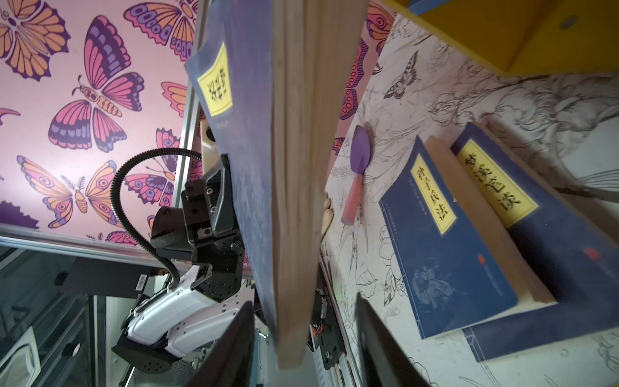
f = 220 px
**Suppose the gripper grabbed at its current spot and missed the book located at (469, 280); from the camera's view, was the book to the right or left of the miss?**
Right.

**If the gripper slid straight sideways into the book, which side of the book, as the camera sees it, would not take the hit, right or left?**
Right.

